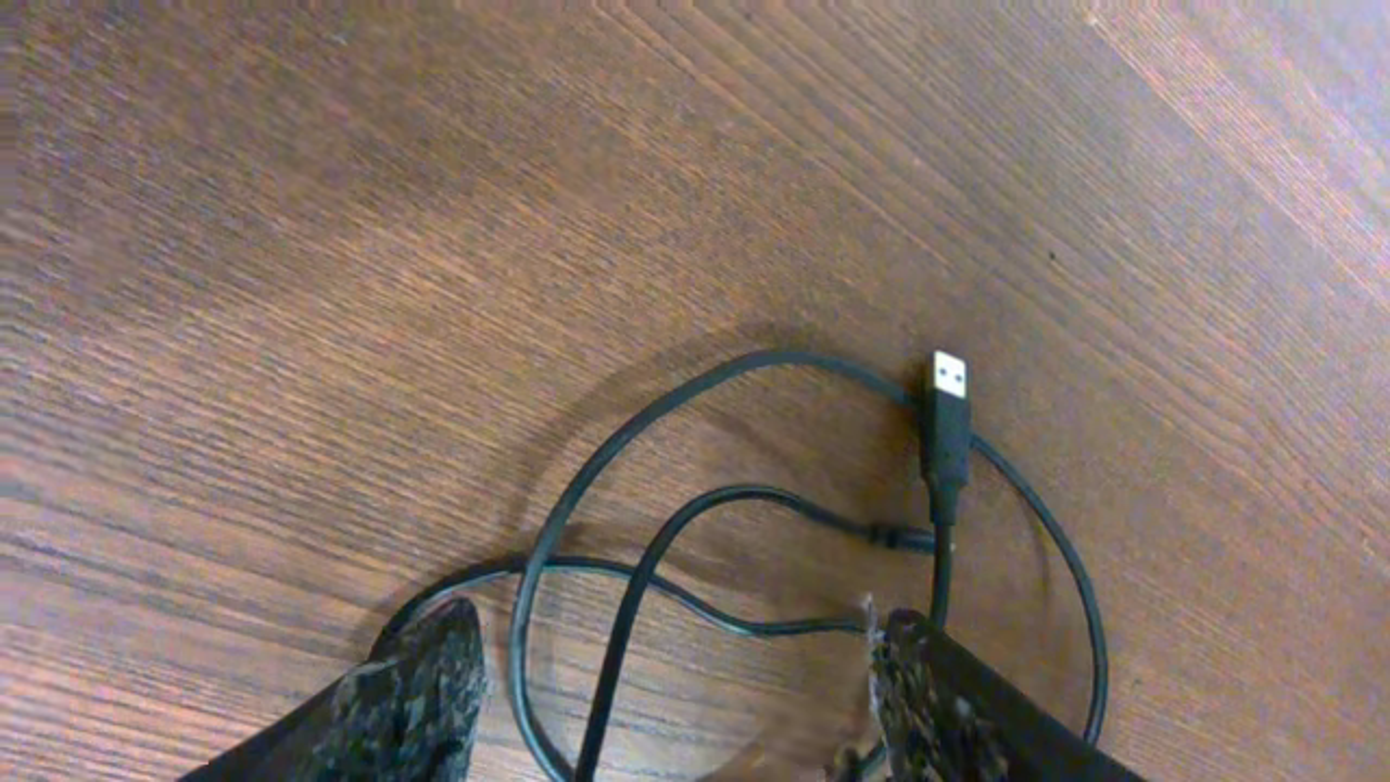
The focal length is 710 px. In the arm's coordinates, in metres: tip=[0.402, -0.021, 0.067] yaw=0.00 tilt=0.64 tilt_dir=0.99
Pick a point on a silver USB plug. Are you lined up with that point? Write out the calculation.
Silver USB plug: pixel (950, 381)
Spot straight below the gripper: (568, 553)
Error right in the picture ~ 0.110 m
Error up in the picture ~ 0.045 m
Picture right, in the arm's axes = (cos(yaw), sin(yaw)) = (cos(0.00), sin(0.00)) = (1.000, 0.000)
Picture up, in the arm's axes = (-sin(yaw), cos(yaw)) = (0.000, 1.000)
Move = error right * picture right + error up * picture up = 0.110 * (1.000, 0.000) + 0.045 * (0.000, 1.000) = (0.110, 0.045) m
New position = tip + move = (0.402, -0.021) + (0.110, 0.045) = (0.512, 0.024) m
Distance to move = sqrt(0.110**2 + 0.045**2) = 0.119 m
Lined up (within 0.02 m)? 0.119 >= 0.02, so no
